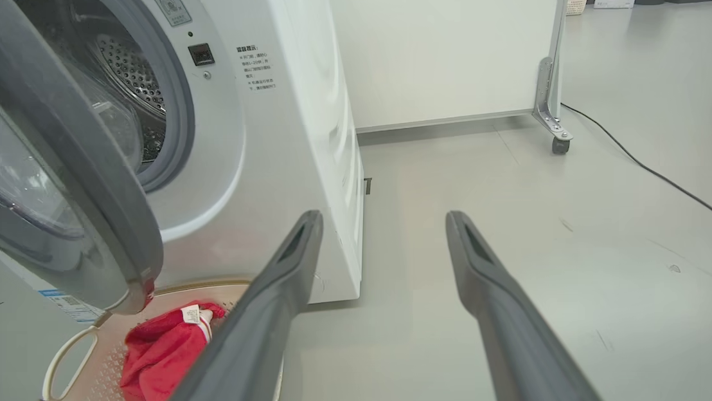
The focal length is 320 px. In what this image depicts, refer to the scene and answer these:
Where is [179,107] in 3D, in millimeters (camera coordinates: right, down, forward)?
(-197, -103, 356)

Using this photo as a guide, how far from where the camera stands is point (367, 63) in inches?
34.10

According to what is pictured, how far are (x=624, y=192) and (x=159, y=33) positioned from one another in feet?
2.989

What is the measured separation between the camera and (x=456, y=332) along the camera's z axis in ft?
1.664

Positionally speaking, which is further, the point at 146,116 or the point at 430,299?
the point at 146,116

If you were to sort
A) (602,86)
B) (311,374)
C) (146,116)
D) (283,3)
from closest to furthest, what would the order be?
(283,3)
(311,374)
(146,116)
(602,86)

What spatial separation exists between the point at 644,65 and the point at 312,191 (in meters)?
1.621

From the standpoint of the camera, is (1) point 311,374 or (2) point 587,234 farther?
(2) point 587,234

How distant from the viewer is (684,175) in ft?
2.270

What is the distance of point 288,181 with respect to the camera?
0.398 m

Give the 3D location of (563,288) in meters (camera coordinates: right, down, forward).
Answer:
(0.362, 0.154, 0.536)

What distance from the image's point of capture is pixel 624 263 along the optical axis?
1.794 feet

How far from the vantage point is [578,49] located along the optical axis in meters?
1.498

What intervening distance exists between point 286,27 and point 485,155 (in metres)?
0.738

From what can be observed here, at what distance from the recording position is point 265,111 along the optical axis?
341mm

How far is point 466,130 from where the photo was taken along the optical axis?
102.4cm

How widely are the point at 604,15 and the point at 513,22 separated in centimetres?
193.7

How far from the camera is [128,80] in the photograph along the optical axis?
25.59 inches

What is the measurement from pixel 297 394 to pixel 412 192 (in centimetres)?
51.4

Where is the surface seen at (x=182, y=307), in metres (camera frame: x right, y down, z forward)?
(-0.257, 0.159, 0.480)

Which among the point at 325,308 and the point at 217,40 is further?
the point at 325,308

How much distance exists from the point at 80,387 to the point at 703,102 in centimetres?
169.0

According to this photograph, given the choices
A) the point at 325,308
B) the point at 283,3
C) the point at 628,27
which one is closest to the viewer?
the point at 283,3
